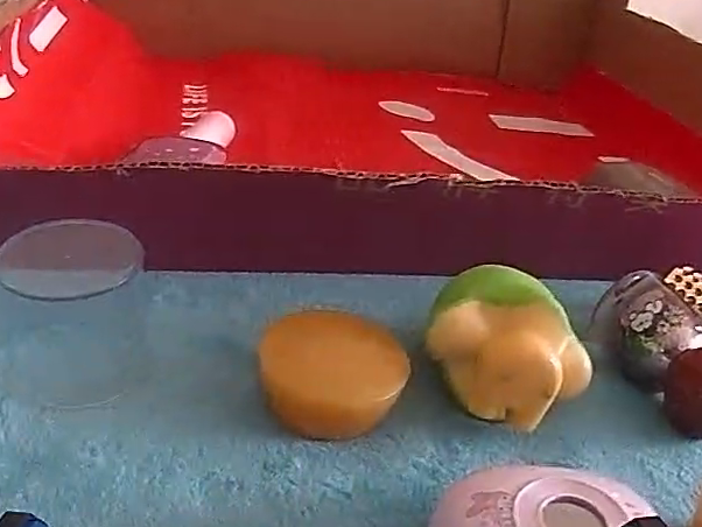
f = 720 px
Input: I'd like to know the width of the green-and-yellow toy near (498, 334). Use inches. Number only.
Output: 1.4
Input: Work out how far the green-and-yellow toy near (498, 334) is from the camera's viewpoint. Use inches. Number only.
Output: 6.9
